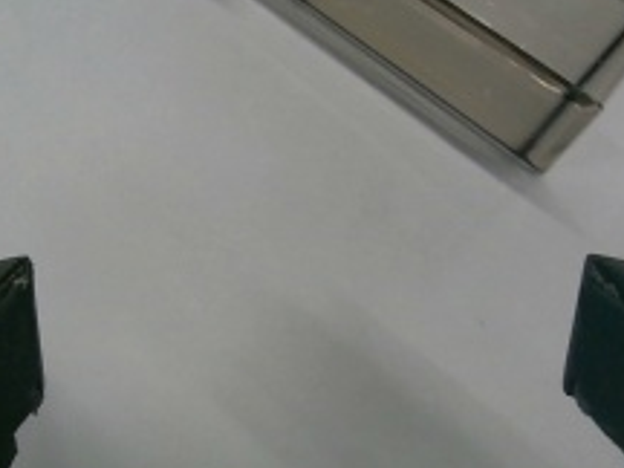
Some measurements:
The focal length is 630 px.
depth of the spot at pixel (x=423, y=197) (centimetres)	16
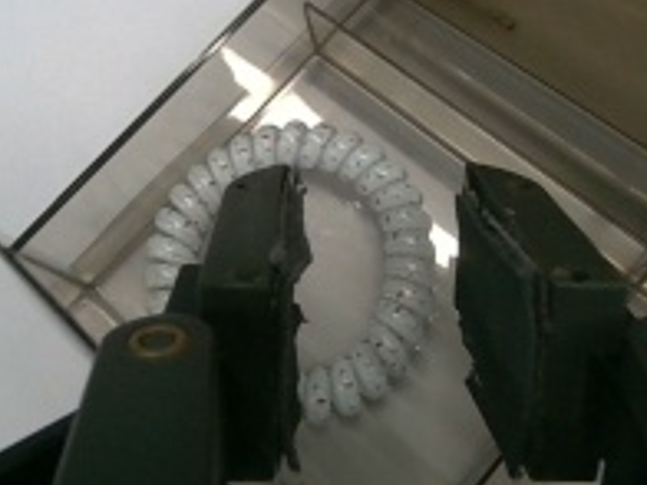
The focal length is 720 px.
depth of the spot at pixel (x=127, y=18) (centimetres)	16
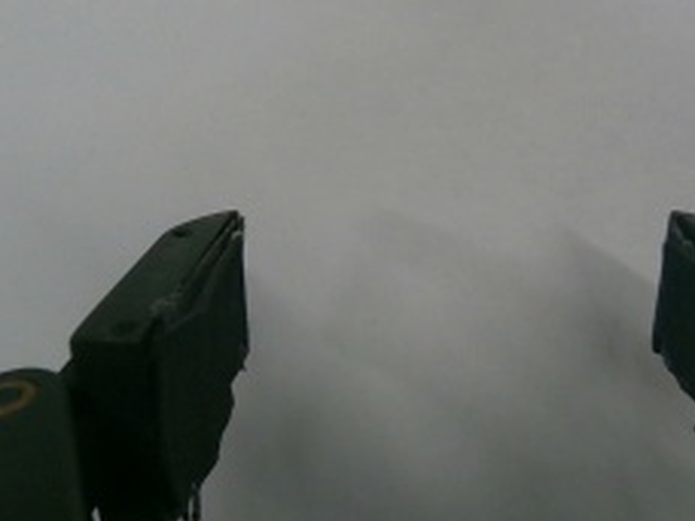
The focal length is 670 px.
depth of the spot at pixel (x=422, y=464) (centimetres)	12
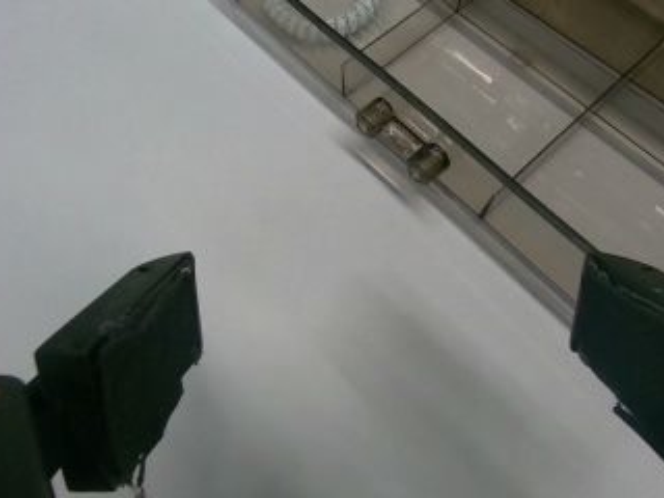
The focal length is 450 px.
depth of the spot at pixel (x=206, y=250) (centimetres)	16
